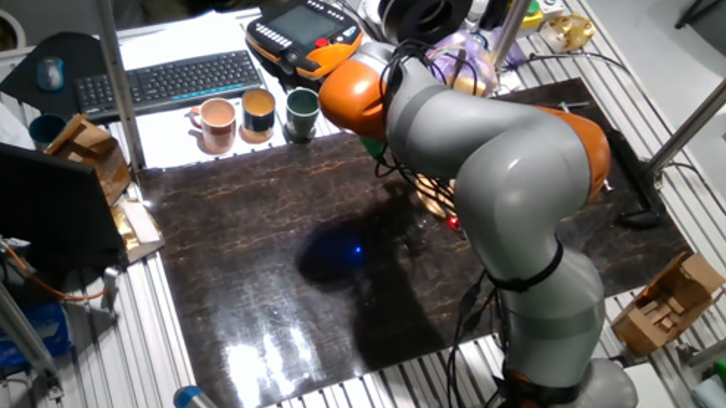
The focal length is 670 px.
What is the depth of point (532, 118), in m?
0.877
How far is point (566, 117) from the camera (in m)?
0.873
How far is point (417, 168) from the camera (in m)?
1.004
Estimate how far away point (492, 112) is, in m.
0.928
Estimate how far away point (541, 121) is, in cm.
85.7
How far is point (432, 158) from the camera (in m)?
0.966
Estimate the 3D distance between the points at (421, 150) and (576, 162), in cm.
22.7
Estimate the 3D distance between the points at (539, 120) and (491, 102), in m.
0.100
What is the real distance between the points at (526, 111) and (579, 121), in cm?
7.4
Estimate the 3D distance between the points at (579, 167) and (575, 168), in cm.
0.7
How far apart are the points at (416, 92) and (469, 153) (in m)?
0.130
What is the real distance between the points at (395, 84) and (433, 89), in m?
0.146
